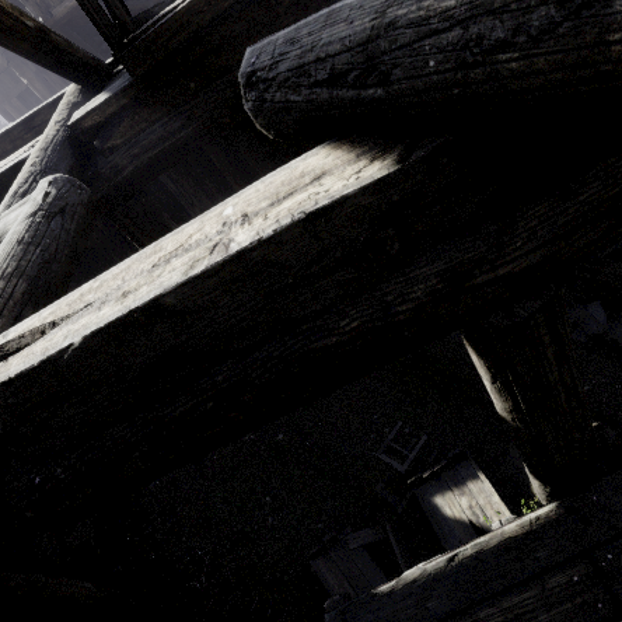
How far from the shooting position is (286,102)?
6.10 feet

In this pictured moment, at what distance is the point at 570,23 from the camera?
39.5 inches

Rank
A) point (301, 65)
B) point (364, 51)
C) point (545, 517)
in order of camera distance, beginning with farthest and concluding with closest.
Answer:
point (545, 517)
point (301, 65)
point (364, 51)

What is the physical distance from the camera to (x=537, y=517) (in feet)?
10.2

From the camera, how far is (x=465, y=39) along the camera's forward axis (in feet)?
3.97

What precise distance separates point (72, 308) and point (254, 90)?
3.82 feet

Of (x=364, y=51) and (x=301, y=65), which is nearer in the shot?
(x=364, y=51)

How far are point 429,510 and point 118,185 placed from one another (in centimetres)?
548

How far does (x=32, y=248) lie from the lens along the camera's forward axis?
2998 millimetres

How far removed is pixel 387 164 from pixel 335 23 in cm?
51

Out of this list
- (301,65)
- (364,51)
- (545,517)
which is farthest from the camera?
(545,517)

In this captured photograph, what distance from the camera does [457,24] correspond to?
1.22m

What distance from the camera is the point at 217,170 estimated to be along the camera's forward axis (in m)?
8.26

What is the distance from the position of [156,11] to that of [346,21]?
5163 mm

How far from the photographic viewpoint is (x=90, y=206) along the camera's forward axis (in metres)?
3.89

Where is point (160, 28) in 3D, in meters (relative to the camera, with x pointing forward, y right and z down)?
(4.53, -1.30, -2.52)

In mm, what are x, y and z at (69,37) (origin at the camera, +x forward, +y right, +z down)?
(13736, -6304, -7238)

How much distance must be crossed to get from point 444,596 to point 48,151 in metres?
5.32

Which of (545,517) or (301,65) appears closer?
(301,65)

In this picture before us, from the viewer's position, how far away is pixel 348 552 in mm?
5944

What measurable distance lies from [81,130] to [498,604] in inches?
226

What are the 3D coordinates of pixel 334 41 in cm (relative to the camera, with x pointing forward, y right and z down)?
(159, 10, -89)
